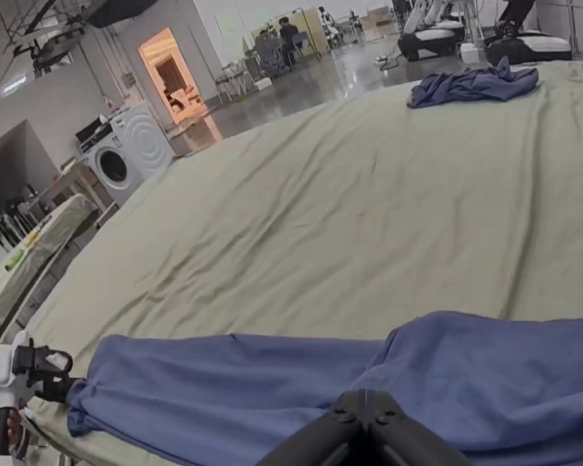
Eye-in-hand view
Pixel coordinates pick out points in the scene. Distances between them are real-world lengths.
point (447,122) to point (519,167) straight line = 25 centimetres.
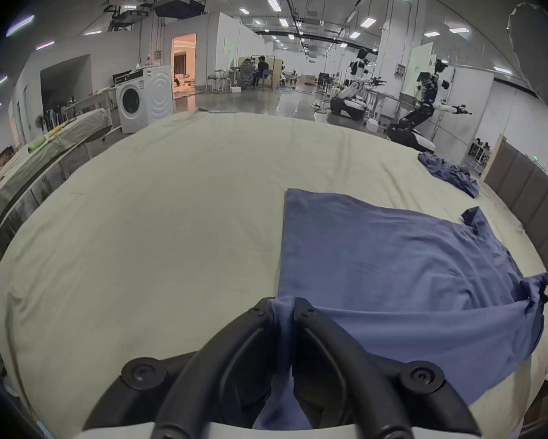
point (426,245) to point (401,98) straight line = 382 centimetres.
